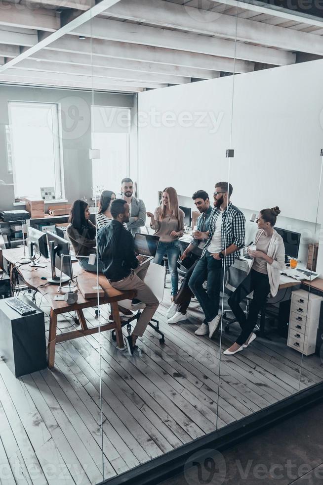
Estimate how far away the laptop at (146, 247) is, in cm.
248.8
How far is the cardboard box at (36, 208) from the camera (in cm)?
227.3
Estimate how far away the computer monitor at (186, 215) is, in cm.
263.9
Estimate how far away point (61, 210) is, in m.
2.334
